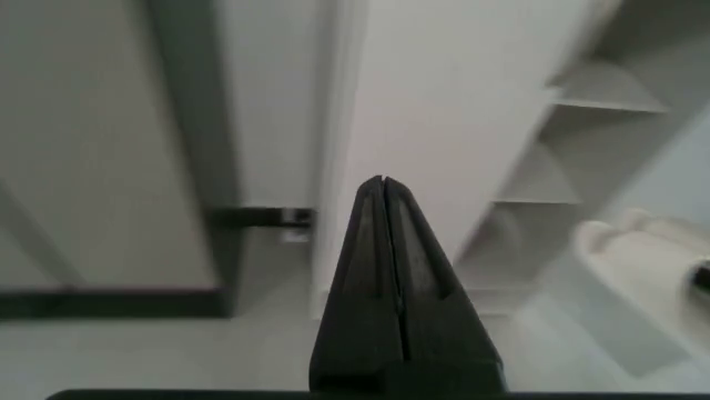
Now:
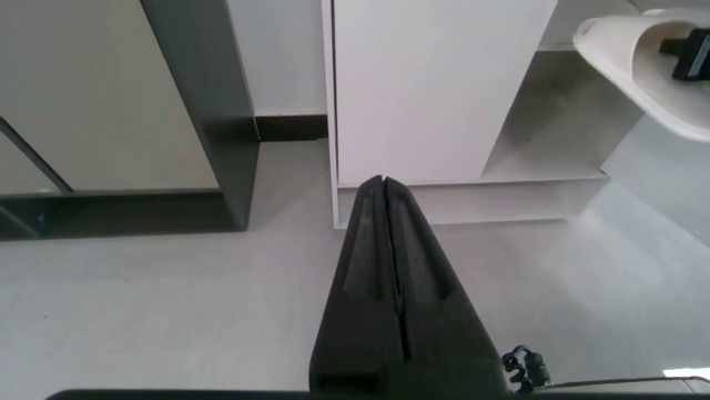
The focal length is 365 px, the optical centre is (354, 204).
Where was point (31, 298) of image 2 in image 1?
[25, 382]
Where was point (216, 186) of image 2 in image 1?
[214, 287]
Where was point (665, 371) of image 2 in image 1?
out of view
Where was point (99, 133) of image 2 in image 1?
[121, 251]
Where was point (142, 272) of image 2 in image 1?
[135, 357]
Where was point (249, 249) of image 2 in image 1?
[234, 335]
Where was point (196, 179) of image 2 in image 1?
[197, 282]
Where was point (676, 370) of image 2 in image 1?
out of view
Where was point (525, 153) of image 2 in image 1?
[471, 265]
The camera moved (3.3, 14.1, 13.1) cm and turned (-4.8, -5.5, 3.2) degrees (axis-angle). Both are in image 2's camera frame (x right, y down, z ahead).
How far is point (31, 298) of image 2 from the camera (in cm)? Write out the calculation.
Same point in image 1: (25, 382)
Lens distortion: small
Corrected for the turn = (25, 382) rotated by (4.8, 5.5, -3.2) degrees = (102, 349)
Shift in x = 102 - 31 = 71 px
Pixels from centre = 102 - 354 = -252 px
Depth = (focal length * move right - pixels from centre * move ahead) / shift = (365 * 3.3 - (-252) * 13.1) / 71 = (1204.5 - (-3301.2)) / 71 = 4505.7 / 71 = 63.5 cm
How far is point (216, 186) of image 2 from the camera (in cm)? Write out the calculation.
Same point in image 1: (214, 287)
Lens distortion: small
Corrected for the turn = (214, 287) rotated by (4.8, 5.5, -3.2) degrees = (258, 260)
Shift in y = 260 - 186 = 74 px
Pixels from centre = 260 - 204 = 56 px
Depth = (focal length * move down - pixels from centre * move ahead) / shift = (365 * 14.1 - 56 * 13.1) / 74 = (5146.5 - 733.6) / 74 = 4412.9 / 74 = 59.6 cm
